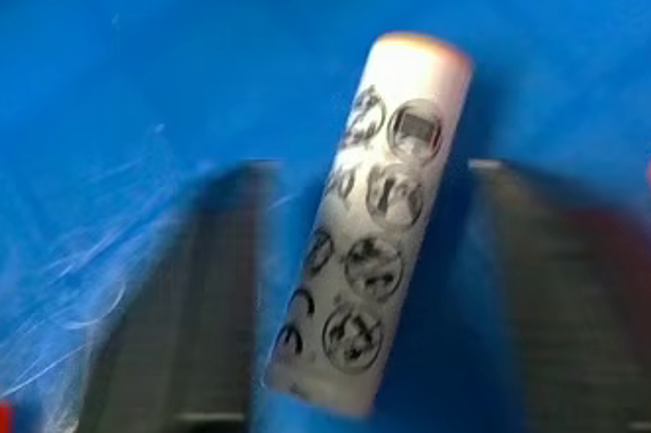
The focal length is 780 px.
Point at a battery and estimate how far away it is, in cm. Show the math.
Location: (335, 339)
Endpoints: (314, 403), (430, 37)
Apparent span = √((430 - 314)² + (403 - 37)²) = 384 px
Actual span ≈ 5.2 cm
Distance from the camera = focal length × actual span / apparent span = 780 × 5.2 / 384 = 10.6 cm
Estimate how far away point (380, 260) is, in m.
0.103
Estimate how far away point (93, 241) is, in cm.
13.3
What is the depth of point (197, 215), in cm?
8.8
